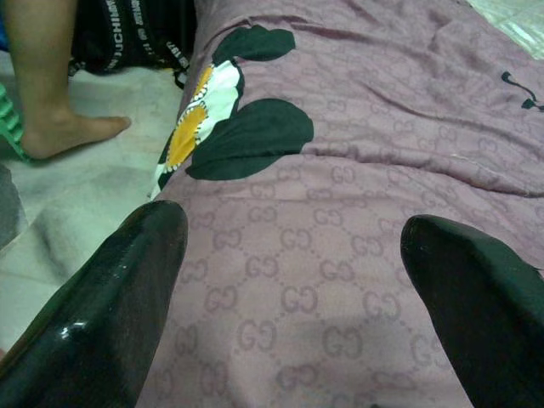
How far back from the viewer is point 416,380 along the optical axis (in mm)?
135

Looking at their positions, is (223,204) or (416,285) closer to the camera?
(416,285)

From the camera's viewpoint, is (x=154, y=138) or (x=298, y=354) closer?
(x=298, y=354)

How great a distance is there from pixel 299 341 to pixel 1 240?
734 millimetres

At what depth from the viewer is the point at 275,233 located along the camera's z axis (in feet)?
0.580

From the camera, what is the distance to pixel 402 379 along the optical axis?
134 mm

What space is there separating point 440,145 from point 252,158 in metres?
0.144

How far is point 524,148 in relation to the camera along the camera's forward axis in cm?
28.5

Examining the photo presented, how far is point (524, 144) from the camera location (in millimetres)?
285

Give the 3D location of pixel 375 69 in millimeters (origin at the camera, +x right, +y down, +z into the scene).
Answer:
(107, -143, 368)

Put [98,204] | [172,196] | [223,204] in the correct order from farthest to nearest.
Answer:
1. [98,204]
2. [172,196]
3. [223,204]

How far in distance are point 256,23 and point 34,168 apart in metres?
0.643

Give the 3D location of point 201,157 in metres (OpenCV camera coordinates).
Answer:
(-0.057, -0.035, 0.267)

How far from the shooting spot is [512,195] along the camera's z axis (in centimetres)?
24.0

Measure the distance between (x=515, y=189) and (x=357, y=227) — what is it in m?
0.141

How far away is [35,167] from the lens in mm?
775

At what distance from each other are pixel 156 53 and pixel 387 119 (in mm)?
945

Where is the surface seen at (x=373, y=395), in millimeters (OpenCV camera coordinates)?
(38, 73, 131)

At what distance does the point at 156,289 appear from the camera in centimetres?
7.9

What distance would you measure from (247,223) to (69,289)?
12.6cm

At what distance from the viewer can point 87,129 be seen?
2.606 feet

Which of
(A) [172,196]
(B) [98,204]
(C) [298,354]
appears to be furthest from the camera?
(B) [98,204]

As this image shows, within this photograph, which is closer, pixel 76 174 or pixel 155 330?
pixel 155 330
